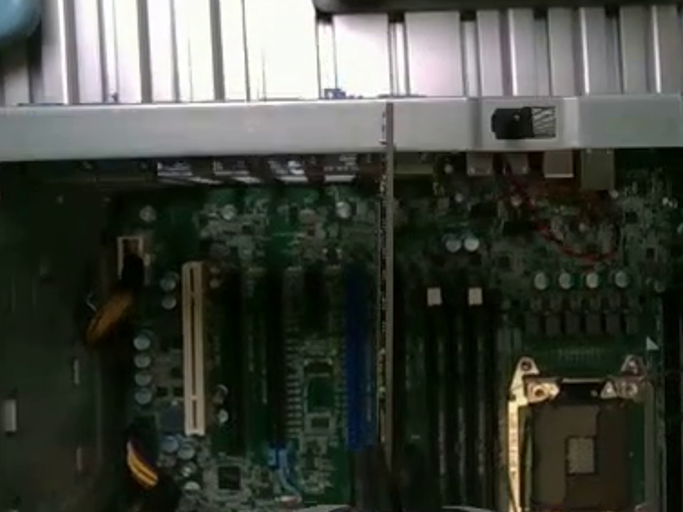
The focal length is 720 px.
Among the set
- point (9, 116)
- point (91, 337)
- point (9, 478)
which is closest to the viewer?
point (9, 116)

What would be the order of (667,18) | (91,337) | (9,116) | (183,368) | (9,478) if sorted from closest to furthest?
1. (9,116)
2. (9,478)
3. (91,337)
4. (183,368)
5. (667,18)

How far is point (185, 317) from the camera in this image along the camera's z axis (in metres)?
0.358

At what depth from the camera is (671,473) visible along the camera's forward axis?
15.02 inches

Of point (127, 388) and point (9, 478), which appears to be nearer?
point (9, 478)

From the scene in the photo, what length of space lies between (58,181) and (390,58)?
189mm

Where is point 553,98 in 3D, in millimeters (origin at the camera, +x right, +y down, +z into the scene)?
(65, -49, 217)

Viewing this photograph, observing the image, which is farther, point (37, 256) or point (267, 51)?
point (267, 51)

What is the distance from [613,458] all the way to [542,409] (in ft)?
0.148

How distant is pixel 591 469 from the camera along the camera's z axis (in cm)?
38.0

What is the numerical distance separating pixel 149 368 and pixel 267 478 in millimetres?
83

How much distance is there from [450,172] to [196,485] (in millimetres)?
209

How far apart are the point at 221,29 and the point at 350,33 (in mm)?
70

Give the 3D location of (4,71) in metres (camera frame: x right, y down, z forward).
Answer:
(-0.184, -0.100, 0.377)

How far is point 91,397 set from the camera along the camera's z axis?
0.332 meters

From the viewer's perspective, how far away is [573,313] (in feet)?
1.212

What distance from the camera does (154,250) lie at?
14.49 inches

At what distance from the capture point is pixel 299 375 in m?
0.375

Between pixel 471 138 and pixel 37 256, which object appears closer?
pixel 471 138

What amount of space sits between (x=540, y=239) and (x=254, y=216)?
149mm

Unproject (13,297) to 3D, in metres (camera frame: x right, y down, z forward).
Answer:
(-0.116, 0.015, 0.252)

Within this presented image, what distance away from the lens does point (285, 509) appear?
14.93 inches

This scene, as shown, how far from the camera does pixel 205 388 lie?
1.190 feet
